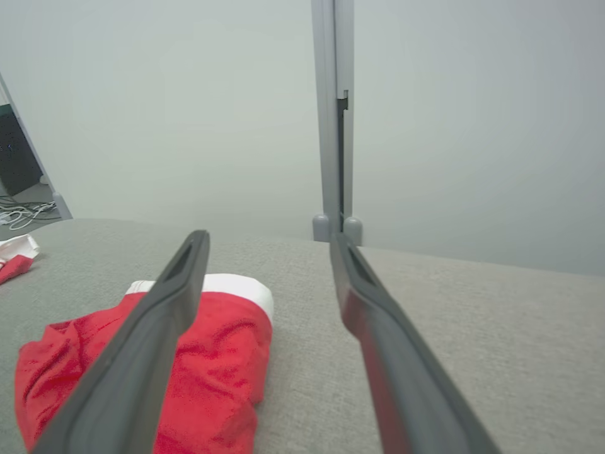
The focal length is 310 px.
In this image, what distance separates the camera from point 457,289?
0.301m

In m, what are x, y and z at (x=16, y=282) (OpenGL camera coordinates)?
(-0.364, -0.072, -0.345)

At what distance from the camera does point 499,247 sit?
1.982 feet

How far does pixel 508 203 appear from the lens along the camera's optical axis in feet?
1.832

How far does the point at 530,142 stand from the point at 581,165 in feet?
0.273

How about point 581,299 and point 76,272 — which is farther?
point 76,272

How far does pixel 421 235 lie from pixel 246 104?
44.6 cm

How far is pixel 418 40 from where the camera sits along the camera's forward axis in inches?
18.71

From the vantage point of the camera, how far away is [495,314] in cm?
27.0

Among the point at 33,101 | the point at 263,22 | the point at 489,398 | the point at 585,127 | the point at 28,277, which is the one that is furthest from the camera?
the point at 33,101

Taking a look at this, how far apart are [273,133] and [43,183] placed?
1948 millimetres

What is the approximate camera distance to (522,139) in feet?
1.644

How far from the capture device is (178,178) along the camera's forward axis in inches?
30.75

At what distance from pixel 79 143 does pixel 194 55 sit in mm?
519

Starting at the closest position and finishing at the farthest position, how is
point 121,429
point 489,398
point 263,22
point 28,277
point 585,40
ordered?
point 121,429 < point 489,398 < point 28,277 < point 585,40 < point 263,22

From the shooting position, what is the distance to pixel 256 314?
0.202 meters

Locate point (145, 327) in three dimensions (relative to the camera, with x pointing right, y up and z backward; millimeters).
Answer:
(-35, -22, -65)

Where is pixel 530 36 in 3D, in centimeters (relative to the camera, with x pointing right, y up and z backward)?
(31.5, 26.3, -43.3)

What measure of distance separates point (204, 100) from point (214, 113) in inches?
1.32

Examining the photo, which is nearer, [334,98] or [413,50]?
[413,50]

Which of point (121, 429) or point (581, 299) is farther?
point (581, 299)

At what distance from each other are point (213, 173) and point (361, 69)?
0.406 metres

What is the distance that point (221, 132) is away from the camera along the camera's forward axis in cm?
66.7
